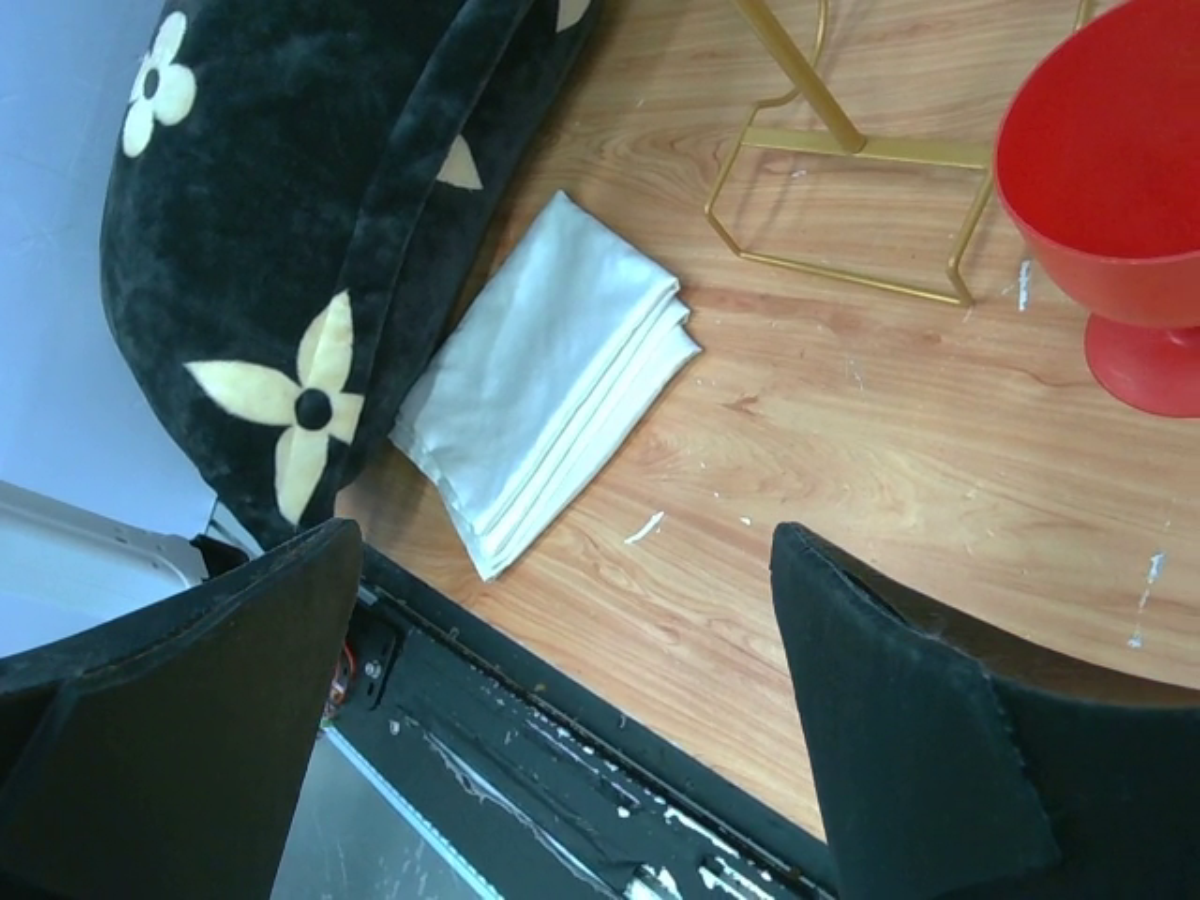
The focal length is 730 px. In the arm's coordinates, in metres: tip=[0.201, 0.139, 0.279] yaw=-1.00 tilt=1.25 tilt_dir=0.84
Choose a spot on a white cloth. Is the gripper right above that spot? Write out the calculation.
White cloth: at (572, 338)
Going straight down, the gripper lands at: (926, 611)
Offset right in the picture: about -0.212 m
Offset up in the picture: about 0.198 m
Picture right, in the arm's axes = (cos(yaw), sin(yaw)) = (cos(-1.00), sin(-1.00)) = (0.540, -0.841)
Picture up, in the arm's axes = (-sin(yaw), cos(yaw)) = (0.841, 0.540)
Move = offset right * picture right + offset up * picture up = -0.212 * (0.540, -0.841) + 0.198 * (0.841, 0.540) = (0.052, 0.285) m
New position = tip + move = (0.201, 0.139) + (0.052, 0.285) = (0.253, 0.424) m
Length of the move = sqrt(0.052^2 + 0.285^2) = 0.290 m
Lined up (within 0.02 m)? 0.290 >= 0.02, so no
